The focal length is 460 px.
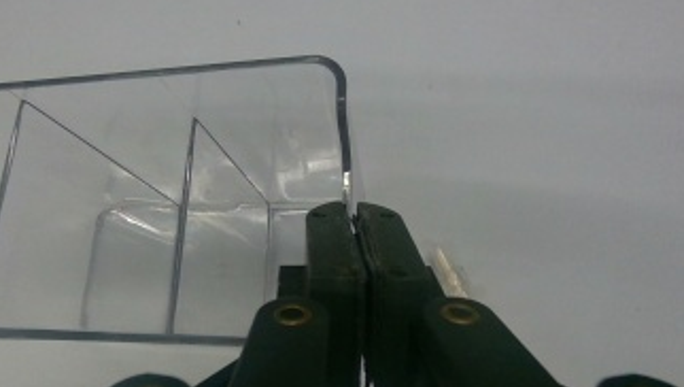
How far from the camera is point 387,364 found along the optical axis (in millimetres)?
77

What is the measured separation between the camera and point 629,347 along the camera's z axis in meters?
0.173

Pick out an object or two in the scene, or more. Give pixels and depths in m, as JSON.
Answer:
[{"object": "box", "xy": [124, 205], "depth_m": 0.204}, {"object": "thin pale rod", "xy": [449, 271], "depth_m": 0.185}]

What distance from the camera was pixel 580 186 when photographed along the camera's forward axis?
0.192 m

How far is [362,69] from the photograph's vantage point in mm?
219

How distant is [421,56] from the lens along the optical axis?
8.56 inches

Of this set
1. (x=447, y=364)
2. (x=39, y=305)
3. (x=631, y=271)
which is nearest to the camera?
(x=447, y=364)

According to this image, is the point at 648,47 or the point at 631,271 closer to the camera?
the point at 631,271

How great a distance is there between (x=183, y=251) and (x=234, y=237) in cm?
2.3

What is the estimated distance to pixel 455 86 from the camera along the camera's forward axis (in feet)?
0.693

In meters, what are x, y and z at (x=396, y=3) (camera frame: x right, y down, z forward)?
(0.026, -0.091, 0.228)

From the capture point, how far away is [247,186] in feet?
0.655

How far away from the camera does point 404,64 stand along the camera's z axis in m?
0.217

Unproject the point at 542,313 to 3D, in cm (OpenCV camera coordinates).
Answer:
(7.6, 4.6, 17.9)

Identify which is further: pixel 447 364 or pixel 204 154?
pixel 204 154

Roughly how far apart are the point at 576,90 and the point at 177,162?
0.581 ft

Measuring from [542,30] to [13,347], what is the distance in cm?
27.8

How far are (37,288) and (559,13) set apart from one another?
0.270 metres
